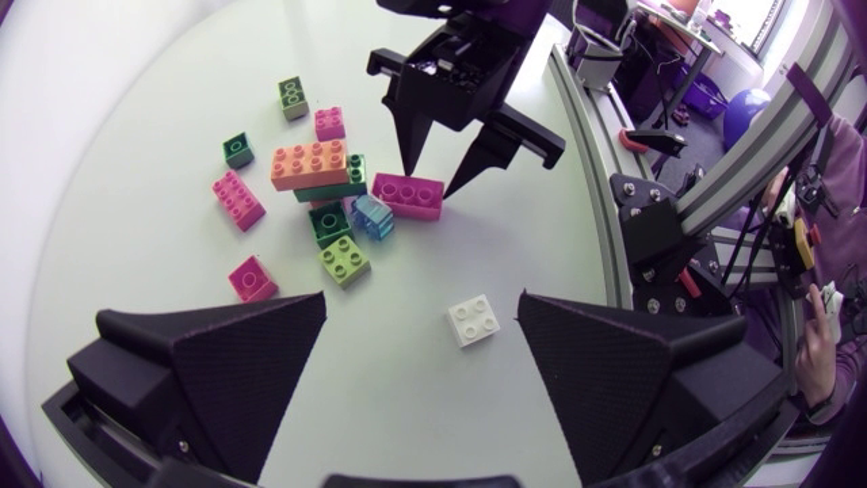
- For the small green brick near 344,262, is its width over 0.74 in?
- Yes.
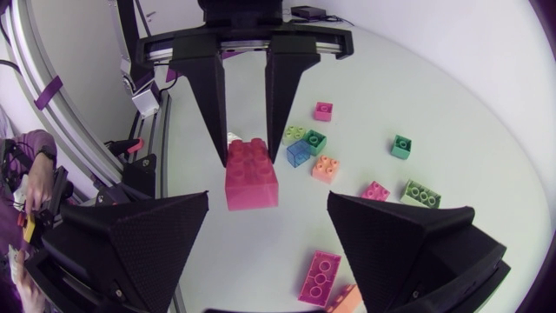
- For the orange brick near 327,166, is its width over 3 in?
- No.
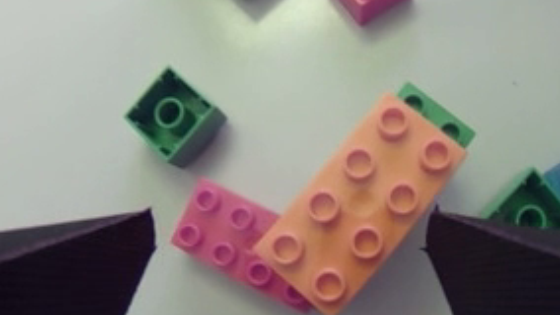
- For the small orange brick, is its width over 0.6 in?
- Yes.
